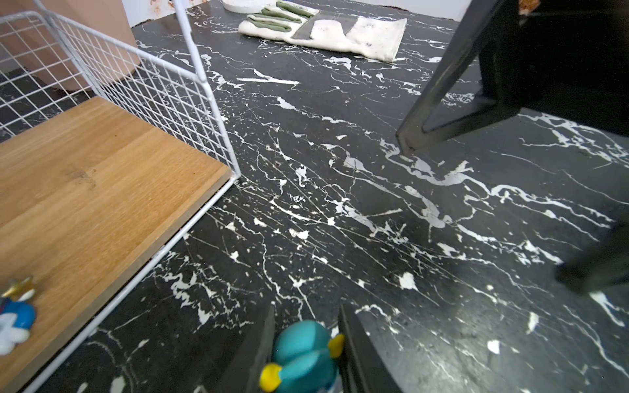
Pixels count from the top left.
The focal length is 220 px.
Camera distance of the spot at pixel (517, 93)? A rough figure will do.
The depth is 121 millimeters.

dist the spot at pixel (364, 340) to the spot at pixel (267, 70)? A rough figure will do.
roughly 305 millimeters

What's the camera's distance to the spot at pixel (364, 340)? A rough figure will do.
About 74 millimeters.

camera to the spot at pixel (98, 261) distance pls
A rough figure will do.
Around 132 millimeters.

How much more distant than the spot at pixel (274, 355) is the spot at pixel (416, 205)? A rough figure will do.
by 103 millimeters

